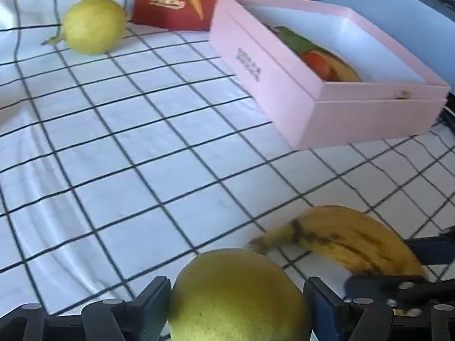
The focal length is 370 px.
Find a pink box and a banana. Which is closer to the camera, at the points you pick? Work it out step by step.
Pink box: at (399, 97), depth: about 30.8 cm
Banana: at (339, 233), depth: about 21.8 cm
Depths: 21.8 < 30.8
Closer: banana
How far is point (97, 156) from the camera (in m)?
0.250
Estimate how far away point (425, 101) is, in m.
0.332
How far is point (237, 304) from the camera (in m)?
0.113
